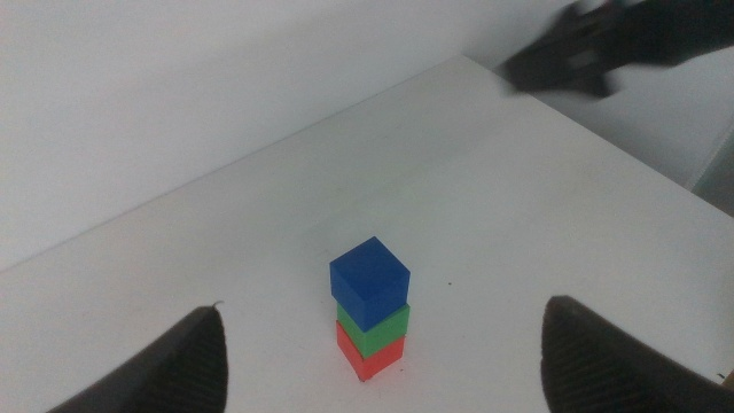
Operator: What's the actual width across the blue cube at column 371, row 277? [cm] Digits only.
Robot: 6.5
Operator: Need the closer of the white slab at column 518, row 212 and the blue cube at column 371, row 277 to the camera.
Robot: blue cube
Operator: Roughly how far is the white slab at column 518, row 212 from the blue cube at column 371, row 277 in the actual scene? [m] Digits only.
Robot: 0.304
